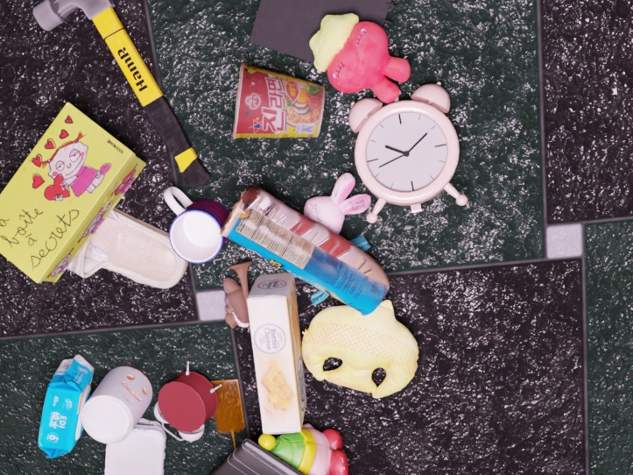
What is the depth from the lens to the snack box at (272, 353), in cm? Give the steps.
Edge pixels: (269, 274), (284, 433)
Actual size across the line of sight ~ 22.8 cm
Size in pixels = sqrt((284 - 269)**2 + (433 - 274)**2) = 160 px
Focal length ~ 800 px
Distance from the camera = focal length * actual size / size in pixels = 800 * 22.8 / 160 = 114.0 cm
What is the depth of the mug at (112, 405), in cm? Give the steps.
Edge pixels: (141, 371), (92, 438)
Actual size across the line of sight ~ 12.5 cm
Size in pixels = sqrt((141 - 92)**2 + (438 - 371)**2) = 83 px
Distance from the camera = focal length * actual size / size in pixels = 800 * 12.5 / 83 = 120.5 cm
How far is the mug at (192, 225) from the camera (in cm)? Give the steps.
Edge pixels: (181, 190), (181, 258)
Actual size across the line of sight ~ 9.5 cm
Size in pixels = 258 - 190 = 68 px
Distance from the camera = focal length * actual size / size in pixels = 800 * 9.5 / 68 = 111.8 cm
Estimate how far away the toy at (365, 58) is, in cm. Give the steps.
Edge pixels: (313, 34), (407, 80)
Actual size across the line of sight ~ 13.1 cm
Size in pixels = sqrt((407 - 313)**2 + (80 - 34)**2) = 105 px
Distance from the camera = focal length * actual size / size in pixels = 800 * 13.1 / 105 = 99.8 cm
